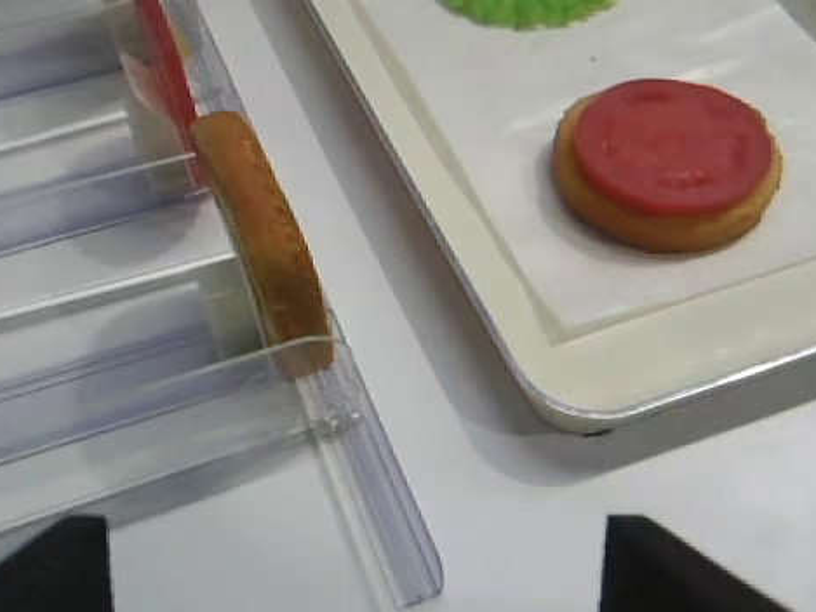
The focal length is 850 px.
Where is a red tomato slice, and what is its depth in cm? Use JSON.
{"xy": [667, 146], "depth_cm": 37.5}
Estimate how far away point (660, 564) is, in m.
0.100
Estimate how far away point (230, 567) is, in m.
0.301
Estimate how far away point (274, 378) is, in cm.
34.1
